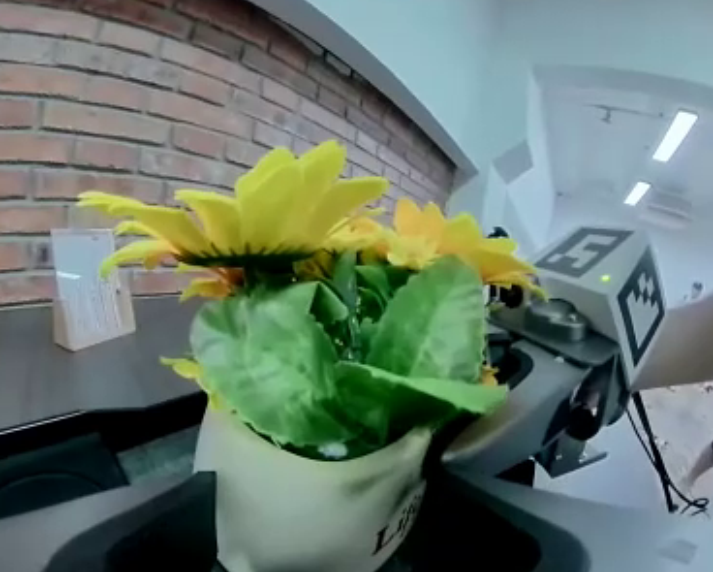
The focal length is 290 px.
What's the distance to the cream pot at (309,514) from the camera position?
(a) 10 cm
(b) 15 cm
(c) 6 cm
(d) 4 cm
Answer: c
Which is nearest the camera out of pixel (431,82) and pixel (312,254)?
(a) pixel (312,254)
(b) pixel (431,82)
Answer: a
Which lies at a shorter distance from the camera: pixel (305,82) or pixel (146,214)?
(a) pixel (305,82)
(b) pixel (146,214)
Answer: b
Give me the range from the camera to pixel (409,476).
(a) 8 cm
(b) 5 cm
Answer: a
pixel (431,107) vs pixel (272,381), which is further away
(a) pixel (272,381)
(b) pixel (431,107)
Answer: b
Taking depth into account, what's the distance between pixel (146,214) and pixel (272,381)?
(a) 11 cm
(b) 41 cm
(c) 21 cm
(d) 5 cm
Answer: d
